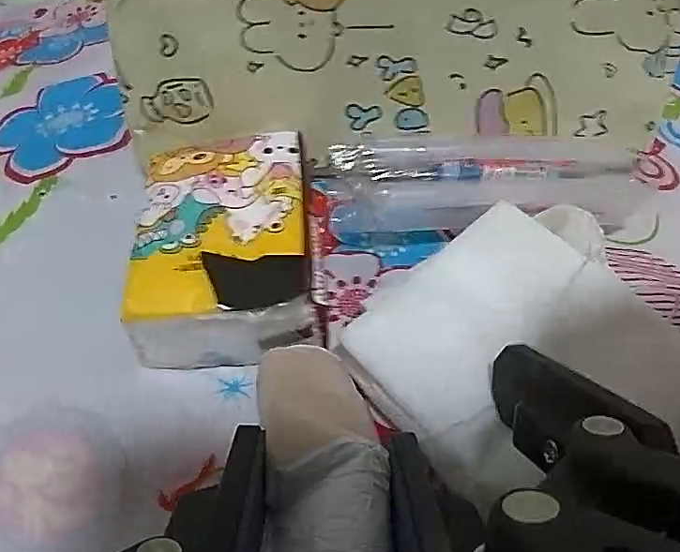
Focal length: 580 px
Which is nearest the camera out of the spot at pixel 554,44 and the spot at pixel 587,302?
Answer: The spot at pixel 587,302.
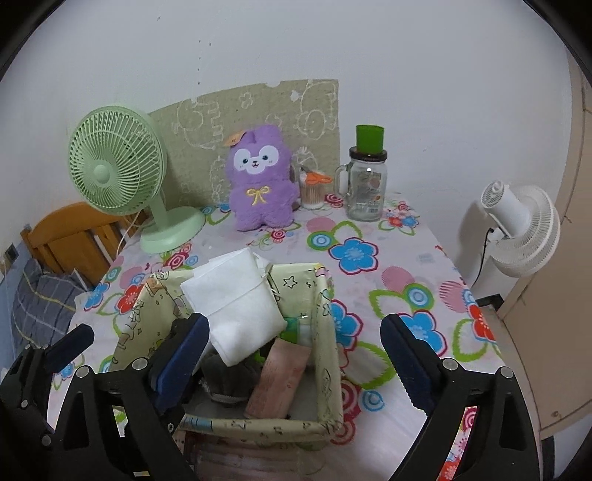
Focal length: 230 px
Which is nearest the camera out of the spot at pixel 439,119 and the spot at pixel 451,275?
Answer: The spot at pixel 451,275.
